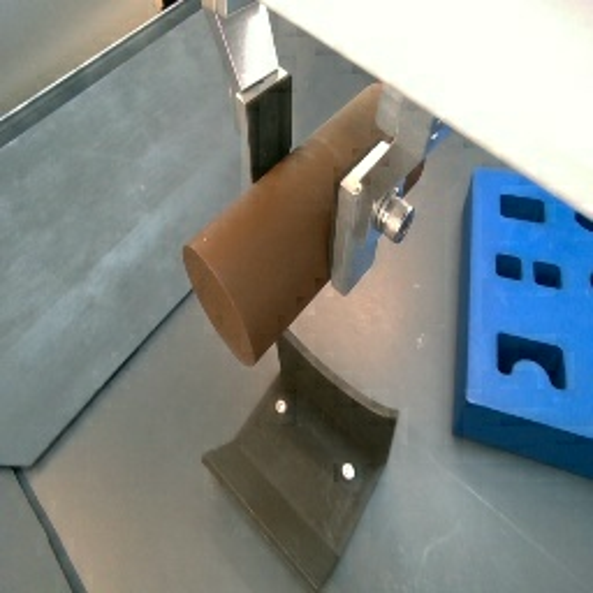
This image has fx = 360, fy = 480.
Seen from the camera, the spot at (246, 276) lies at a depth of 0.113 meters.
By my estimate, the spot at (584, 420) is 0.268 meters from the camera.
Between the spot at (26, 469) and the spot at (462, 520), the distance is 0.400 meters.
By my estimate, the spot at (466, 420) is 0.302 meters from the camera.
